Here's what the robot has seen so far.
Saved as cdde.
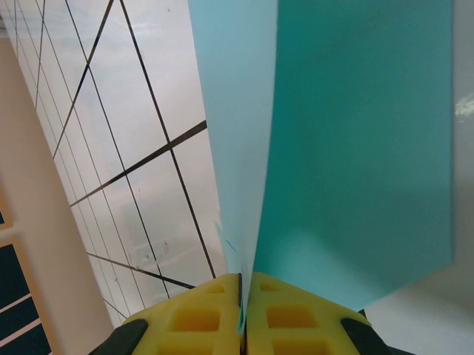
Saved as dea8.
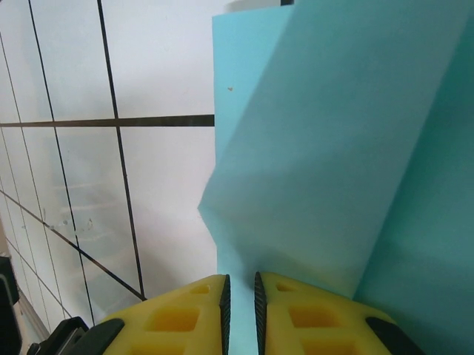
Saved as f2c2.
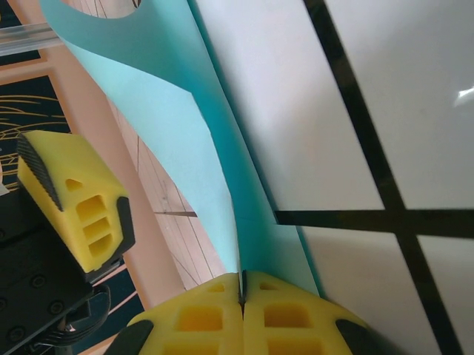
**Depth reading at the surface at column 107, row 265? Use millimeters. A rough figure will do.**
about 138 mm

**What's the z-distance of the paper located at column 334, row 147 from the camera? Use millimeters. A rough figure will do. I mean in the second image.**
about 69 mm

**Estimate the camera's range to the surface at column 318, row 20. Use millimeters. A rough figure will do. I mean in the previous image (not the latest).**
about 67 mm

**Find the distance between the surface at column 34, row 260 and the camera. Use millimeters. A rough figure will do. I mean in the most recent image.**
about 138 mm

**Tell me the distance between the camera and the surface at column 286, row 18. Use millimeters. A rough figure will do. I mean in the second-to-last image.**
about 72 mm

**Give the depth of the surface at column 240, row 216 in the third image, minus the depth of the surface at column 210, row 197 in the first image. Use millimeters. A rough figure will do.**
-65 mm

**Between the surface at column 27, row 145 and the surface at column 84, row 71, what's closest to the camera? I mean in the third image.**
the surface at column 27, row 145

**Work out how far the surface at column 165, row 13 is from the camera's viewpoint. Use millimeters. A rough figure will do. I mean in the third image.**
about 92 mm

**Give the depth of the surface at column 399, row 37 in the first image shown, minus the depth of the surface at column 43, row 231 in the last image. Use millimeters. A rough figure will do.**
-77 mm

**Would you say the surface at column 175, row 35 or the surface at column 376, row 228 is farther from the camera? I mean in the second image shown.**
the surface at column 175, row 35

